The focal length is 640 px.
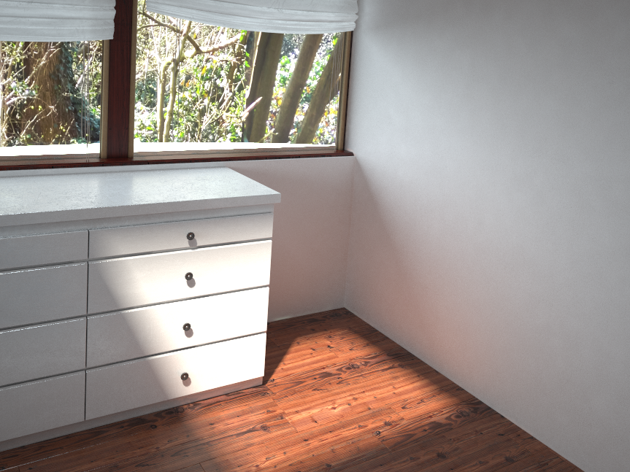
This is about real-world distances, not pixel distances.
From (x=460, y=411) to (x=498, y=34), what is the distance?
163 centimetres

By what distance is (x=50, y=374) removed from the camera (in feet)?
8.03

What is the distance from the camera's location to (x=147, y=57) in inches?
117

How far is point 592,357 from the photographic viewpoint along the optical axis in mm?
2436

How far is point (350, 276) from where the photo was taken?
377 centimetres

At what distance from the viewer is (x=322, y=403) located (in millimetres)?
2884

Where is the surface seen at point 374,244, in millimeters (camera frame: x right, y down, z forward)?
(328, 45, 3537)

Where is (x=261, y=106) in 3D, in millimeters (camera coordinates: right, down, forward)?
(-286, -689, 3346)

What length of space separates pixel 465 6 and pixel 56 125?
1918mm

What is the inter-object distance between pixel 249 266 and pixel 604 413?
1.46 metres

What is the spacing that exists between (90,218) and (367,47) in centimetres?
180

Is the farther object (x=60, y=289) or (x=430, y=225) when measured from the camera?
(x=430, y=225)

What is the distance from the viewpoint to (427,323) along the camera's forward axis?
3232 mm

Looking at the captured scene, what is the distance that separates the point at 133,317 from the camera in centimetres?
255

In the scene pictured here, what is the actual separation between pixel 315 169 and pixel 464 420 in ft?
4.77

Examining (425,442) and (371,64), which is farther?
(371,64)

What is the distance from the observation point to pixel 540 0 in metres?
2.39

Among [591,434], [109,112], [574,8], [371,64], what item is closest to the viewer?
[574,8]

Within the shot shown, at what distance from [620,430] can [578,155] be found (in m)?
0.99

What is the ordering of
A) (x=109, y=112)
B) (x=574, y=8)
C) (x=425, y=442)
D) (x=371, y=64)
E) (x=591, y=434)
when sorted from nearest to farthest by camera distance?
(x=574, y=8) < (x=591, y=434) < (x=425, y=442) < (x=109, y=112) < (x=371, y=64)

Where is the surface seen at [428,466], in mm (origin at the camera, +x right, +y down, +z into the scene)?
(425, 843, 2524)

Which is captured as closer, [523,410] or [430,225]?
[523,410]

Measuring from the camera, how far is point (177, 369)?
2.71 meters
